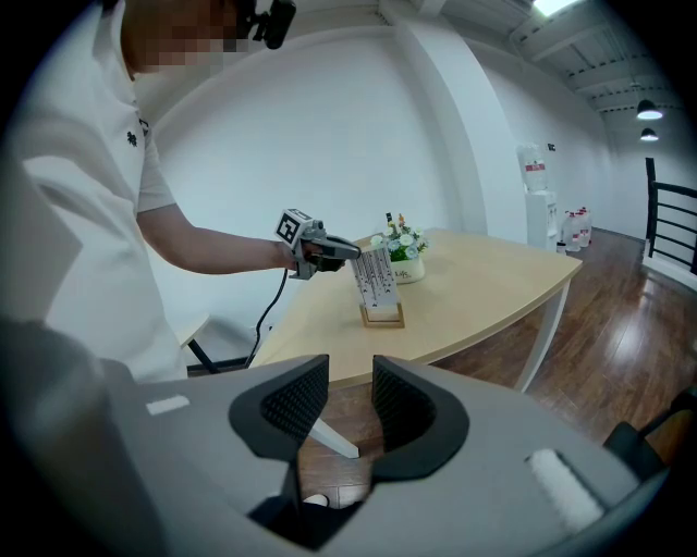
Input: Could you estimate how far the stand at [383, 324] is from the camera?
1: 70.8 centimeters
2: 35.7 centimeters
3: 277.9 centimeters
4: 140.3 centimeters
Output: 2
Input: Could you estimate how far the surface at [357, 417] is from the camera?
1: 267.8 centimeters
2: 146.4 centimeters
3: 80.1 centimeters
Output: 3
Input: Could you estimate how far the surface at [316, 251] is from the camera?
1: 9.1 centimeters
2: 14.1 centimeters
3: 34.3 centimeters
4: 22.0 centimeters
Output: 3
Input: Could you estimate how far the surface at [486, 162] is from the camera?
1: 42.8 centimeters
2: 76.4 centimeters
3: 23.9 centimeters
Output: 2
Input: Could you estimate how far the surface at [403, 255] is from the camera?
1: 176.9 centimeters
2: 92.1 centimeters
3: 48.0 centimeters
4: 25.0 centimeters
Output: 3
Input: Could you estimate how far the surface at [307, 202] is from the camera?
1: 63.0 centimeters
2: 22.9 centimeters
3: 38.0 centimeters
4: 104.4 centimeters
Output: 4
